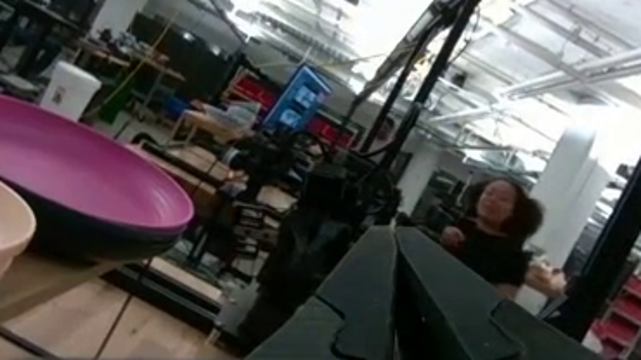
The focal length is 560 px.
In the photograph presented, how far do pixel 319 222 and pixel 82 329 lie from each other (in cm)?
27.1

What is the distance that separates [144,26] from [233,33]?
0.86 metres

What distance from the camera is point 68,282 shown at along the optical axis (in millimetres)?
345

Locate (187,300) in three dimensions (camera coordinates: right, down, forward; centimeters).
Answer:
(-17.9, 16.3, 77.8)

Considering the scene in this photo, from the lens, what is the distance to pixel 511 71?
5.14m

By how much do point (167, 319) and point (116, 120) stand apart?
5.25m

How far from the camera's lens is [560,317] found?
30.24 inches

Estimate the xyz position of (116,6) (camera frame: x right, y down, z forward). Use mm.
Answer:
(-1966, -1691, 5446)

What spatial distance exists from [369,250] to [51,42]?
239.33 inches

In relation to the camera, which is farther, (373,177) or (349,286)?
(373,177)

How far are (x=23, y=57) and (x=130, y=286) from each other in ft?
18.08

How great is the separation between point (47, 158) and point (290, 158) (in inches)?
57.30

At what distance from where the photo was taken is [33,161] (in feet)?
1.47

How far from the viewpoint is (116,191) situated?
1.557ft

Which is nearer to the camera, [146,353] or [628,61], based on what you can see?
[146,353]

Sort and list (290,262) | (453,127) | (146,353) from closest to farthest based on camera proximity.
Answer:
(146,353) < (290,262) < (453,127)

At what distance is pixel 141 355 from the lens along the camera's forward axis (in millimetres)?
608

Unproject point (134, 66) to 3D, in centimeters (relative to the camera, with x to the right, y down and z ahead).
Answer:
(-181.1, -111.2, 551.5)

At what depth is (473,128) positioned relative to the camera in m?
5.43

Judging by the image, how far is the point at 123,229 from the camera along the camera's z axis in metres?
0.38

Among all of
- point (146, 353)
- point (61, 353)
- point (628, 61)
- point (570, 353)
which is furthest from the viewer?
point (628, 61)

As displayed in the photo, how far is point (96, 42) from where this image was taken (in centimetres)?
546.3

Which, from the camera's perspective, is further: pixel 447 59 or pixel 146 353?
pixel 447 59
